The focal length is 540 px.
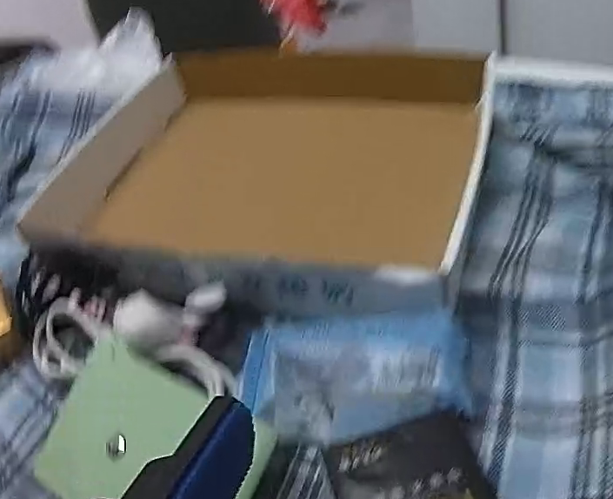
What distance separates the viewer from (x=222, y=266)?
0.732 ft

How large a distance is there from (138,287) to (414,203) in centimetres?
14.8

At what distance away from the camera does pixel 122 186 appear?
346 mm

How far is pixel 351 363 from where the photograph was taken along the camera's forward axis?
0.589 ft

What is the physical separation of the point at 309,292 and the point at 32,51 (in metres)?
0.529

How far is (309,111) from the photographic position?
36.2 centimetres

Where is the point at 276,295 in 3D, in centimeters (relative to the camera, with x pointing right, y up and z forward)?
(-1.3, -1.9, 22.7)

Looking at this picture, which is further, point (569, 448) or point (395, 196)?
point (395, 196)

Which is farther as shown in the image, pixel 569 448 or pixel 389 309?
pixel 389 309

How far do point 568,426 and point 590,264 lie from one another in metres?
0.088

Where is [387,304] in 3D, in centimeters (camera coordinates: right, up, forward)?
(3.1, -2.1, 20.7)

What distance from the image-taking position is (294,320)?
238 millimetres

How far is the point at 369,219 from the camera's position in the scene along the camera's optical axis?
27.3 centimetres

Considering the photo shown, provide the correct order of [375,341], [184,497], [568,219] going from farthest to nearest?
[568,219]
[375,341]
[184,497]

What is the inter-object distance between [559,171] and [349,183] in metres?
0.119

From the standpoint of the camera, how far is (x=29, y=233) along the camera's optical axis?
0.890ft

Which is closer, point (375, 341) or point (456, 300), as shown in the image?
point (375, 341)

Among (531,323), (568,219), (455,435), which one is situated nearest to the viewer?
(455,435)

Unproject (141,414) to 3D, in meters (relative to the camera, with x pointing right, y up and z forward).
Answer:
(-0.066, -0.061, 0.193)

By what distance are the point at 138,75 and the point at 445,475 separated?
17.11 inches

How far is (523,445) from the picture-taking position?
16.9 centimetres

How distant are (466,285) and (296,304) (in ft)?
0.247

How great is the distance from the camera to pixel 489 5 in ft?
3.947
